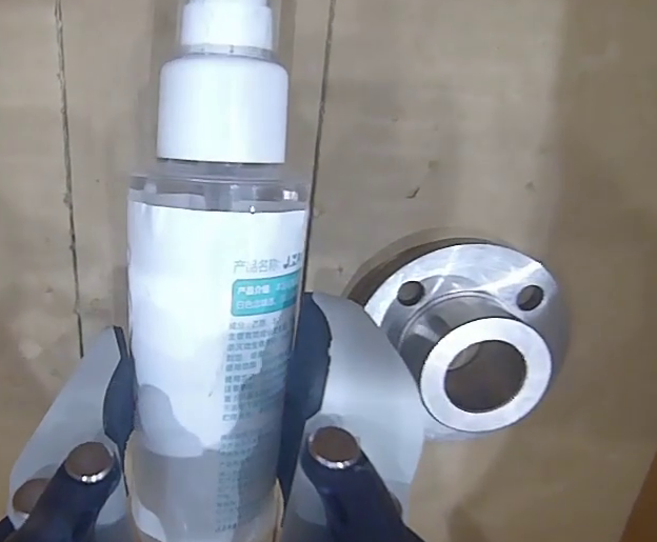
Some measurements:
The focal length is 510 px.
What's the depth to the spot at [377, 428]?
roughly 0.089 m
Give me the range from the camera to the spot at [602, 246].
roughly 0.146 m
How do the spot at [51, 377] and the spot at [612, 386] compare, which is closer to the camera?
the spot at [51, 377]
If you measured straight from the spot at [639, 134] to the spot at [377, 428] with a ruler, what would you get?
roughly 0.104 m
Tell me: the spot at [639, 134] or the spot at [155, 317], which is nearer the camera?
the spot at [155, 317]
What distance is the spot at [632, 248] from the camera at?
roughly 0.147 m
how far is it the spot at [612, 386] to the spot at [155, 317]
roughly 0.133 m
